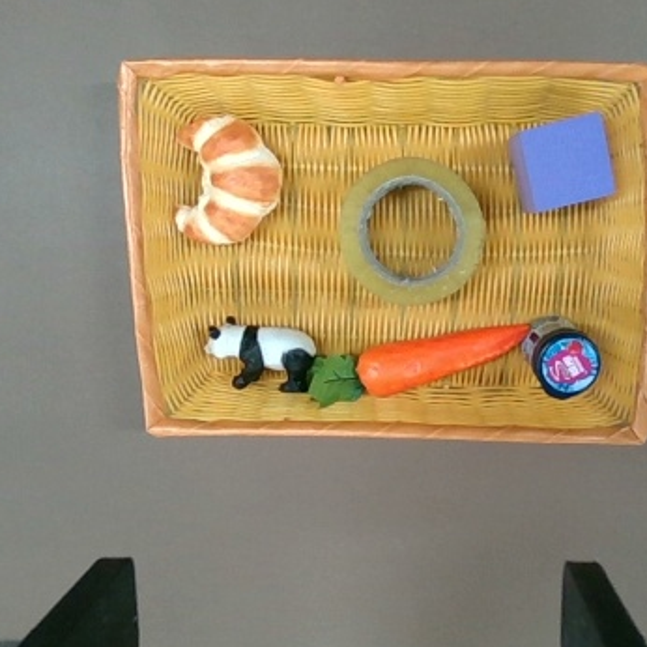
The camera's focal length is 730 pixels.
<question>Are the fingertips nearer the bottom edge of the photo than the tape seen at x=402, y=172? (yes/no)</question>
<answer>yes</answer>
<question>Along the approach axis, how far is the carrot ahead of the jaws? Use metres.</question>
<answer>0.42 metres</answer>
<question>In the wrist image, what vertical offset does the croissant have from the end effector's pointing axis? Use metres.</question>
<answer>up: 0.15 metres</answer>
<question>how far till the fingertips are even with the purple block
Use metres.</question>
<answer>0.38 metres</answer>
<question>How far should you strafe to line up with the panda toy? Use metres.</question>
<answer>left: 0.08 metres</answer>
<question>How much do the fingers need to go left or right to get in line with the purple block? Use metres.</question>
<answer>right: 0.13 metres</answer>
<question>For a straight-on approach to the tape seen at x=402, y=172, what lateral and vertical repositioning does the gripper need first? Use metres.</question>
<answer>right: 0.02 metres, then up: 0.15 metres</answer>
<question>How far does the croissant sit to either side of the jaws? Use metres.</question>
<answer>left: 0.11 metres</answer>
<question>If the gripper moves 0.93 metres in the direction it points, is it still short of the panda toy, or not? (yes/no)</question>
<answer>no</answer>
